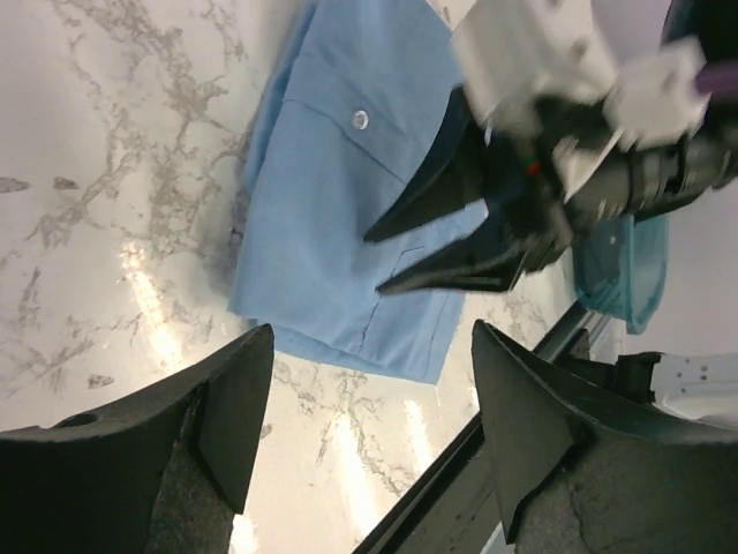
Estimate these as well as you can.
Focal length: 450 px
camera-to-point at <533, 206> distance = 19.7 cm.
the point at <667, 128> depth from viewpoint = 19.2 cm.
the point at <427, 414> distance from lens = 41.1 cm.
